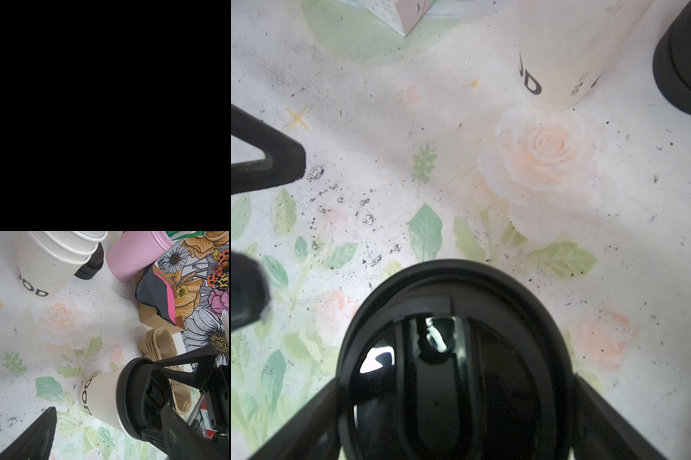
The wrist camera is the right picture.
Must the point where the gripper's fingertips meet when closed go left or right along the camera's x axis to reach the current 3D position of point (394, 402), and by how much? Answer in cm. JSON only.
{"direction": "left", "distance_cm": 2.1}

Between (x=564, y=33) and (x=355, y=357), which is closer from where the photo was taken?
(x=355, y=357)

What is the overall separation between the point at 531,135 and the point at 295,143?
176mm

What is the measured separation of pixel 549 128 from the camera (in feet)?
0.74

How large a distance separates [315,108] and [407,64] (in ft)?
0.32

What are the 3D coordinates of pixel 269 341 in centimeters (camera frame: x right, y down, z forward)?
(-17.0, 9.1, 22.1)

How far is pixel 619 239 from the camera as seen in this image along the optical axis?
0.20 m

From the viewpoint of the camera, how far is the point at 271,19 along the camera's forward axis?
0.899 ft

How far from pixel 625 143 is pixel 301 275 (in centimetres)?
29.6

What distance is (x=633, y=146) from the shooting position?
0.21 meters

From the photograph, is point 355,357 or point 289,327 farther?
point 289,327

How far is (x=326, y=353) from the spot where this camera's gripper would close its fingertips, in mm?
172

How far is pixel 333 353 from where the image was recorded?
0.21 meters

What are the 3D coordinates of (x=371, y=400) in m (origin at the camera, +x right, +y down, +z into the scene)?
(-0.030, 0.053, 0.083)

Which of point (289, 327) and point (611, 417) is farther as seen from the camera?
point (289, 327)

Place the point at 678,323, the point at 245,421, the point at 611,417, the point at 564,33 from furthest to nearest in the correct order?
the point at 245,421, the point at 678,323, the point at 564,33, the point at 611,417

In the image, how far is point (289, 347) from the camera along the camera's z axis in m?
0.22

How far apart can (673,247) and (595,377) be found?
0.361ft

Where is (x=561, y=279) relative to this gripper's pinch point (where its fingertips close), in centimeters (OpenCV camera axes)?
(8.1, -1.7, 11.2)

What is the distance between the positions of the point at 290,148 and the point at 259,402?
0.22 meters

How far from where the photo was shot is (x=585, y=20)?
142 mm

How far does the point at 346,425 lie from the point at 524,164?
20.1cm

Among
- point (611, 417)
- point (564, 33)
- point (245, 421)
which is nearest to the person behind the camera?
point (611, 417)

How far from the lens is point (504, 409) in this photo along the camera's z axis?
0.264 feet

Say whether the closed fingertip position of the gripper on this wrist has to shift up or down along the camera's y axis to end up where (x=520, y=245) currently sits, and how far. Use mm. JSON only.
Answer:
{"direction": "up", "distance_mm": 42}

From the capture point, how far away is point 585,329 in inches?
7.76

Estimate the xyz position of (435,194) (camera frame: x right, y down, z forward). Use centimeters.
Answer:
(-2.2, -2.8, 22.6)
